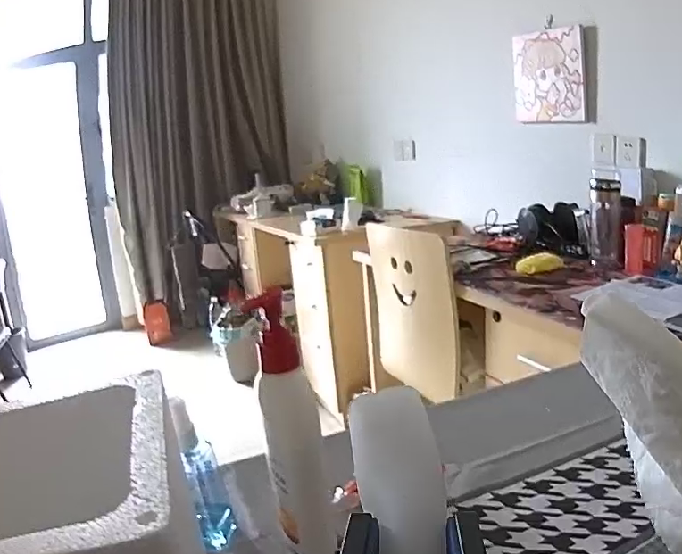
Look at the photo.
Q: Distance of the thick white foam strip seen at (403, 472) relative to the spot at pixel (489, 268)?
[A] 0.13 m
[B] 1.15 m
[C] 0.26 m
[D] 0.55 m
A: [B]
Q: Distance of the spot at pixel (146, 258) relative to the blue liquid bottle seen at (206, 490)?
[A] 3.41 m
[B] 5.29 m
A: [A]
Q: Distance of the spot at pixel (207, 5) relative to the spot at pixel (512, 352)?
[A] 3.46 m
[B] 6.87 m
A: [A]
Q: Distance of the spot at pixel (265, 176) relative to the spot at pixel (188, 12)?
[A] 1.34 m
[B] 0.72 m
[C] 0.21 m
[D] 0.39 m
A: [A]
Q: So how far away from us is the thick white foam strip seen at (403, 472) in this picture?
[A] 0.23 m
[B] 0.42 m
[C] 0.76 m
[D] 0.13 m
A: [D]
Q: Tell me how far into the scene the blue liquid bottle seen at (206, 490) sits, measured from the camera.
[A] 0.56 m
[B] 0.39 m
A: [B]
Q: Does the spot at pixel (146, 258) lie farther from the camera than the spot at pixel (489, 268)?
[A] No
[B] Yes
A: [B]
